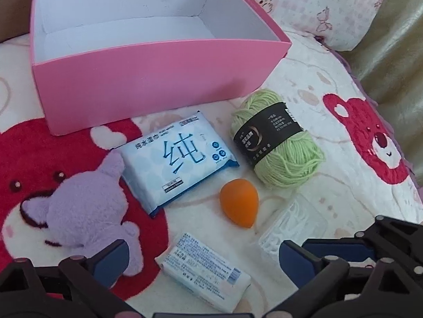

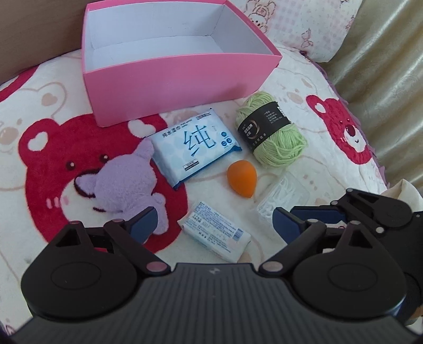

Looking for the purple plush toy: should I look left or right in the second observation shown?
Left

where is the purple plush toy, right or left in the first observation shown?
Left

